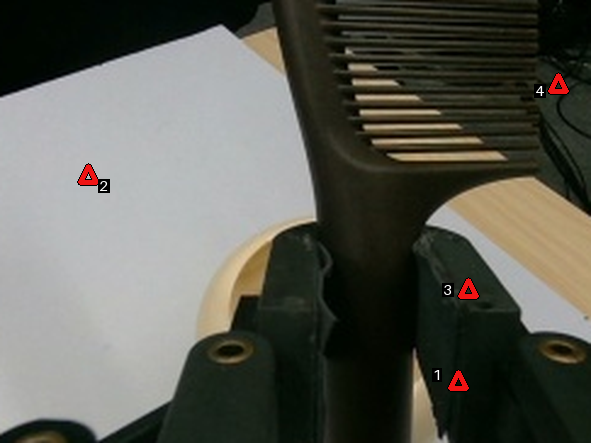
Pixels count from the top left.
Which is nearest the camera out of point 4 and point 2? Point 2.
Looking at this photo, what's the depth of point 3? 7.9 cm.
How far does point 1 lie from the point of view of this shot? 7.5 cm.
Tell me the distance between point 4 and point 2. 162.1 cm.
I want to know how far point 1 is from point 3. 1.4 cm.
